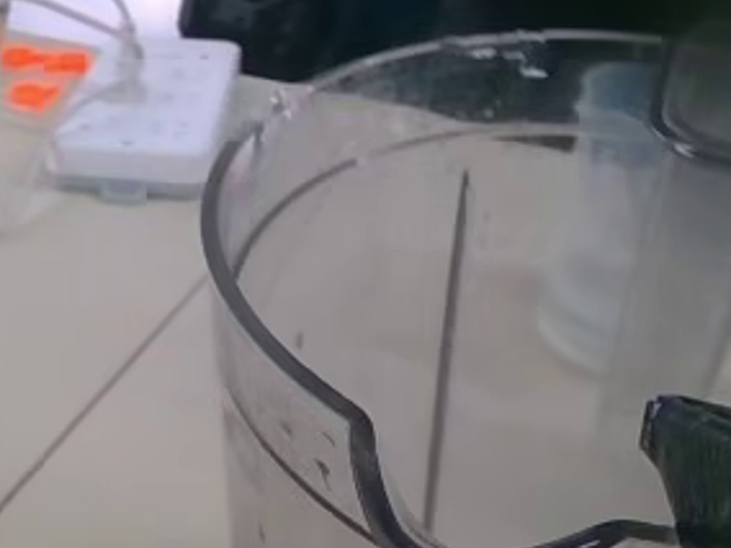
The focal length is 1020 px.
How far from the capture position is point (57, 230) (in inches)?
18.98

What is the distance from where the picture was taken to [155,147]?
524mm

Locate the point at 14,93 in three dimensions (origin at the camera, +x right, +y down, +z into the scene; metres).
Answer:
(-0.220, -0.114, 0.621)

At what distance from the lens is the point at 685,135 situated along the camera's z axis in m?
0.202

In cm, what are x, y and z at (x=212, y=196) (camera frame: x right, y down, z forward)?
(-2.2, -1.1, 14.7)

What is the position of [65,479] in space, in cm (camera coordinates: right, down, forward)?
(-10.1, 7.0, 33.1)

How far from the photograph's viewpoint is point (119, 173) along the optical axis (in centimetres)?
51.9

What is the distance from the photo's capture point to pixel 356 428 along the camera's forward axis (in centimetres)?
10.9

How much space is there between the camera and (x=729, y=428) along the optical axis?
0.296ft

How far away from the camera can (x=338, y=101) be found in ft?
0.600

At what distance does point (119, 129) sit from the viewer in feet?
1.764

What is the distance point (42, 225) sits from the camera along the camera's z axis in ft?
1.592
